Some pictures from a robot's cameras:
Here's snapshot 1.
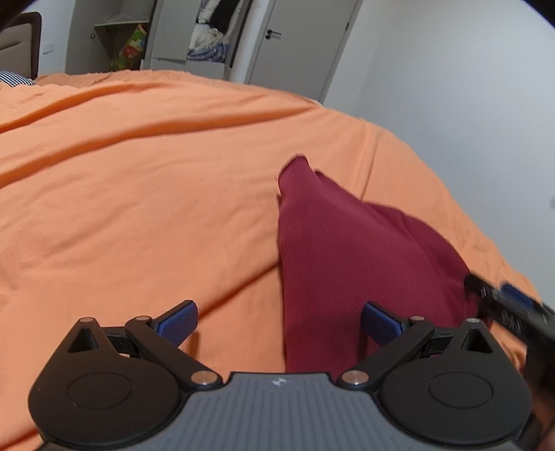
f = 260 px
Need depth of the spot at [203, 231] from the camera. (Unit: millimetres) ~221 millimeters
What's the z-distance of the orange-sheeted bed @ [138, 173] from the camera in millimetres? ~243 millimeters
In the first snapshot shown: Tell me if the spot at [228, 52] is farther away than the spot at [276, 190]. yes
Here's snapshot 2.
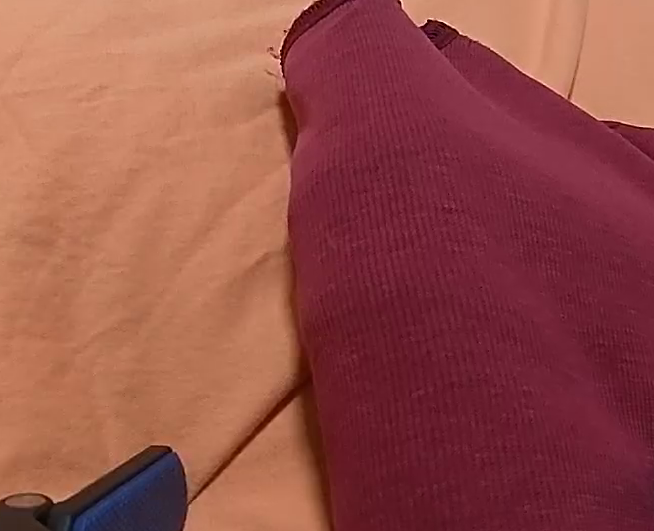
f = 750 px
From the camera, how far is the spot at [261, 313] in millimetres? ~168 millimeters
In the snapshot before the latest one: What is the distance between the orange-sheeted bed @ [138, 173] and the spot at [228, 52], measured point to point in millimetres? ~2621 millimeters
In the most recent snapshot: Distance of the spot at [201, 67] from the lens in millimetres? ~224 millimeters
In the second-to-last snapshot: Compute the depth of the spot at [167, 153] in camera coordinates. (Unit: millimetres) ~281 millimeters
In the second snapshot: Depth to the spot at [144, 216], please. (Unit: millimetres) ~177 millimeters
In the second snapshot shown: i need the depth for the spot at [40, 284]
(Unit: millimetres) ~156 millimeters
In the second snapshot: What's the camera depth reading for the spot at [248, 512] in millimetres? ~142 millimeters
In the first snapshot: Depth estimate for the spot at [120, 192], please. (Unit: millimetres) ~216 millimeters
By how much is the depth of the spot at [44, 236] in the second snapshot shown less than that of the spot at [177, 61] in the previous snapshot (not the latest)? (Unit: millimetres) 1850 millimeters
